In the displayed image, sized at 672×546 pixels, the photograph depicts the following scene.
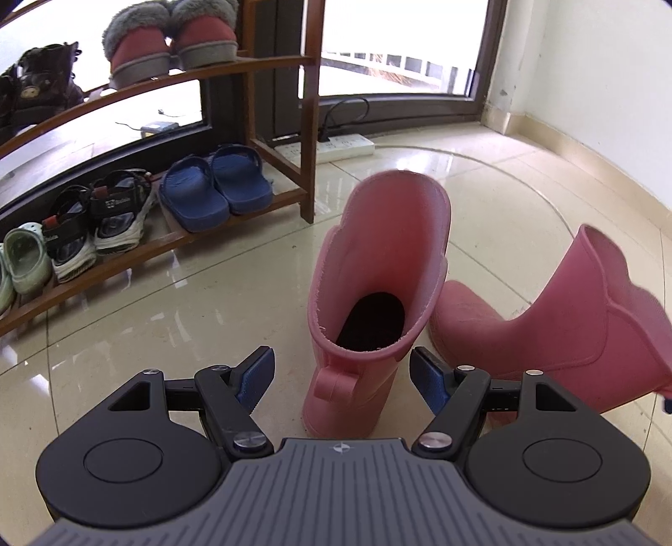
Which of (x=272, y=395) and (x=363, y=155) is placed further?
(x=363, y=155)

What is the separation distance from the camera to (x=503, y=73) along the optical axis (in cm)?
96.2

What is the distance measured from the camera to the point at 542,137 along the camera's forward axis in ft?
3.537

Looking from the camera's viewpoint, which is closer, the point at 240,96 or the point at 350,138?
the point at 240,96

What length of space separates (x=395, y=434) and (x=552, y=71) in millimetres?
1481

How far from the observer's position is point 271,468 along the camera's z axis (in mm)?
52

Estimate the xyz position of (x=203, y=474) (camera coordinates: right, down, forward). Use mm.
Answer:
(-27, 38, 48)

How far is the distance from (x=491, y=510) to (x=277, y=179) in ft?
1.824

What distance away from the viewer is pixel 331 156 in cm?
67.4

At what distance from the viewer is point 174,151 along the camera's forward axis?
0.510 meters

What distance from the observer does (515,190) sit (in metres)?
0.691

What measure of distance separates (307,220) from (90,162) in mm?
442

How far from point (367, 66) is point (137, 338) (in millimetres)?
814

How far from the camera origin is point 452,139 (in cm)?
90.9

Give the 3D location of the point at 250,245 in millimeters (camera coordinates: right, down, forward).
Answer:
(-136, -48, 450)

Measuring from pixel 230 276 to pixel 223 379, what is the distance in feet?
1.079

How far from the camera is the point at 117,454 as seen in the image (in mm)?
46

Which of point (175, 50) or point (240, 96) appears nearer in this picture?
point (175, 50)

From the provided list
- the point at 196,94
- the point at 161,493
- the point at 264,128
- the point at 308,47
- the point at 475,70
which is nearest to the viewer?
the point at 161,493

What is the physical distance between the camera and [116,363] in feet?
0.921

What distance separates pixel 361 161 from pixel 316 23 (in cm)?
41.3

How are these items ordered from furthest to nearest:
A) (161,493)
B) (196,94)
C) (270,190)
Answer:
(196,94) → (270,190) → (161,493)

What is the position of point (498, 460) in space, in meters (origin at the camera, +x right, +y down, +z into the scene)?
(0.032, 0.038, 0.051)
